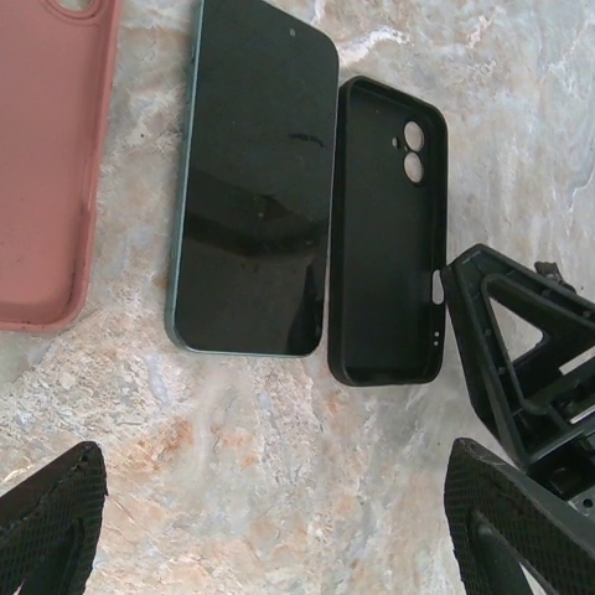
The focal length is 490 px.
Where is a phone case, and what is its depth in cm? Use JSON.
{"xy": [387, 310], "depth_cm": 24.7}
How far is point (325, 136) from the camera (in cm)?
21.8
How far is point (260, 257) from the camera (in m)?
0.197
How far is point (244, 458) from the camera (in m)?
0.198
